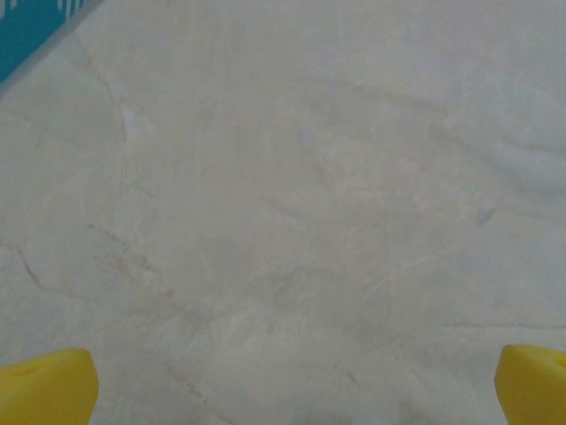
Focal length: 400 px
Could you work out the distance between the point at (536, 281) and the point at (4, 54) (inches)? around 14.2 in
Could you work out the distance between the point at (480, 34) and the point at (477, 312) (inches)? around 6.7 in
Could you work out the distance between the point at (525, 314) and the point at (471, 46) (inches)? around 6.1 in
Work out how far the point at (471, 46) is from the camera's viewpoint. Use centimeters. around 22.5 cm
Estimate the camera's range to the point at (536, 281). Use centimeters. around 15.3 cm
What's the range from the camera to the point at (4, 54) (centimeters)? around 29.2 cm
